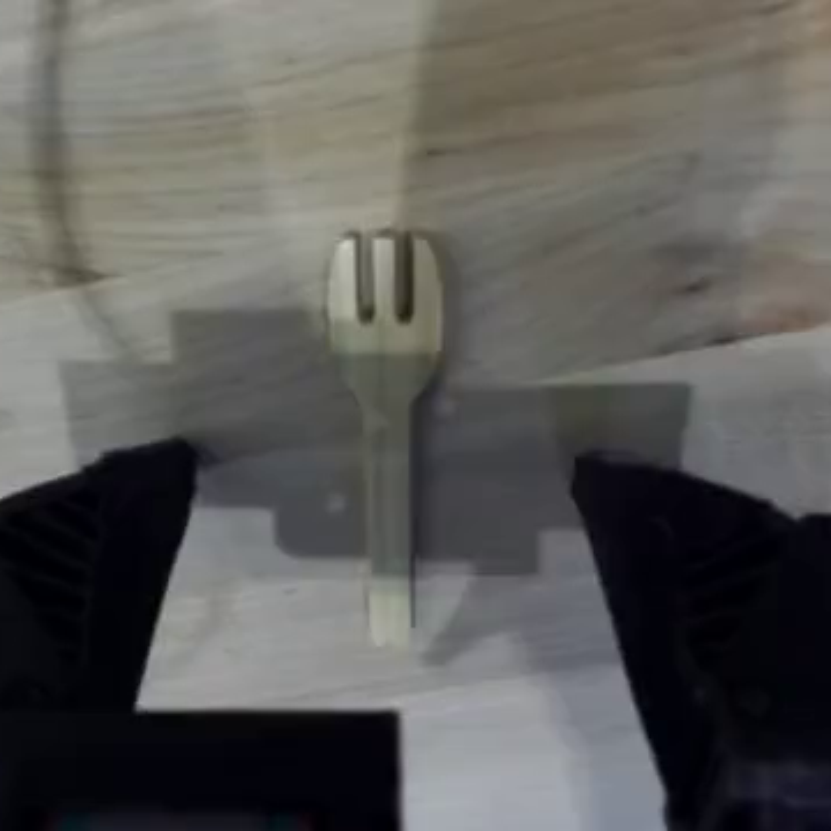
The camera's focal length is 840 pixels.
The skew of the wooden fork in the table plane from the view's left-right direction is 90°.
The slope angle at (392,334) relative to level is 7°.
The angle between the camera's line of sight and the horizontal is 62°.
